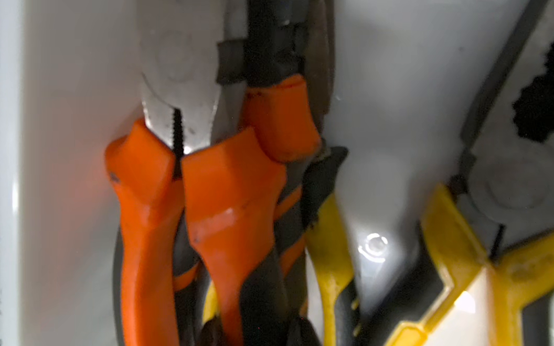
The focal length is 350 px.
What distance is the point at <537, 15> from the camera at?
a. 79 mm
b. 119 mm
a
Which sits closer to the camera, the yellow-handled combination pliers near <508, 209> or the point at <328, 285>, in this frame?
a. the yellow-handled combination pliers near <508, 209>
b. the point at <328, 285>
a
Would the point at <318, 293> be more than 210 mm from the camera in this shot?
a. Yes
b. No
b
Roughly how much farther back than the point at <263, 305> is the point at <371, 163>?
a. 136 mm
b. 34 mm
c. 271 mm
d. 68 mm
b
